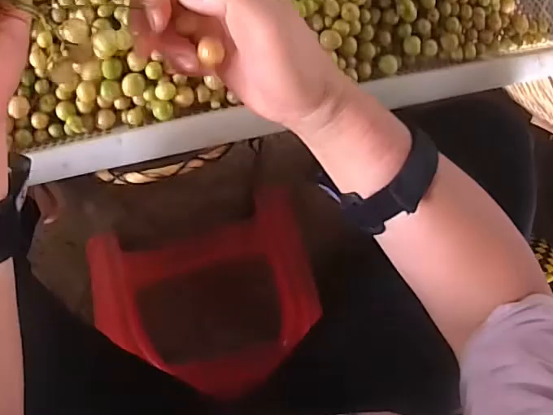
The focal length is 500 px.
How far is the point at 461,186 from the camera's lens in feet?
0.989

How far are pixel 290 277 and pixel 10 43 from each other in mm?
581

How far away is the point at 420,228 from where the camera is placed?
310mm

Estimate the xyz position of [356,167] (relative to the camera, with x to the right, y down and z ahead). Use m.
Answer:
(0.049, -0.023, 0.301)

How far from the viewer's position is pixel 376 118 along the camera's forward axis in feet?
0.934

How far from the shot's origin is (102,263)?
85.0cm

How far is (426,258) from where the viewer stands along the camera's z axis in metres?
0.325

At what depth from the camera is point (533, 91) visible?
0.616 m

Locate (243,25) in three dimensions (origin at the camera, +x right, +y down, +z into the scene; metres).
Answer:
(-0.013, -0.085, 0.226)

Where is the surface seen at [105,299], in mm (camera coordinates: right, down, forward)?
(-264, 149, 751)

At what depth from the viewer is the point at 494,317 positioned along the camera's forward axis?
315mm

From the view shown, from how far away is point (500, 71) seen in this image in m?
0.433

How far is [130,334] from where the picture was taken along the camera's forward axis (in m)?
0.669
